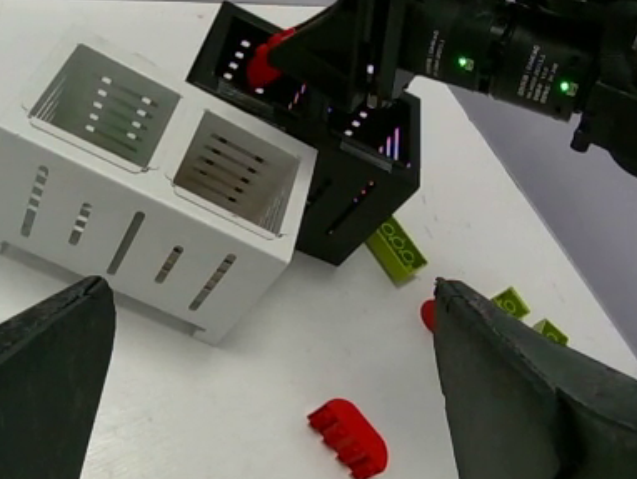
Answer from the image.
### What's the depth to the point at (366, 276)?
61.3 centimeters

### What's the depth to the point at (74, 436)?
12.4 centimeters

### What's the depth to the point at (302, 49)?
42.9 centimeters

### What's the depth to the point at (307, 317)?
55.6 centimeters

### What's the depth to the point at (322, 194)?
52.7 centimeters

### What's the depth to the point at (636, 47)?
33.7 centimeters

